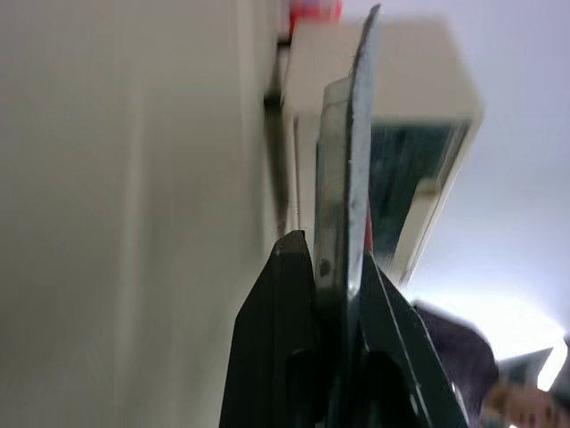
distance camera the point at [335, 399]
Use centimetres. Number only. 6.1
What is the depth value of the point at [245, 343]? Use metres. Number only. 0.060
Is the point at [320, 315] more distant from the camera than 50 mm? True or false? true
